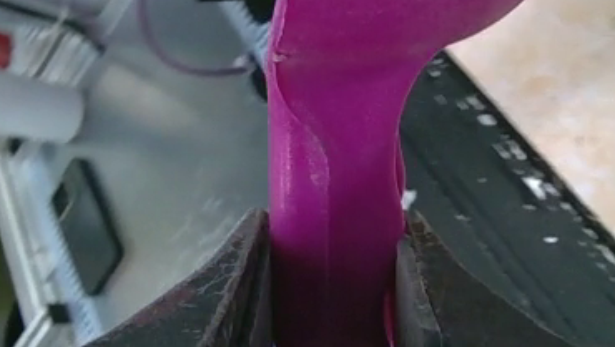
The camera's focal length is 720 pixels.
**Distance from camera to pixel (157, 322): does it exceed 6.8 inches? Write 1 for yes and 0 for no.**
0

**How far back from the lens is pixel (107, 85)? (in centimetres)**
About 85 centimetres.

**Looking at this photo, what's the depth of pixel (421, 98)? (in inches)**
About 21 inches.

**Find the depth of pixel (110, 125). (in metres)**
About 0.83 metres.

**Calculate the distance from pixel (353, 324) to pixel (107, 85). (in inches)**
About 30 inches.

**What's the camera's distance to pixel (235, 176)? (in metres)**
About 0.67 metres.

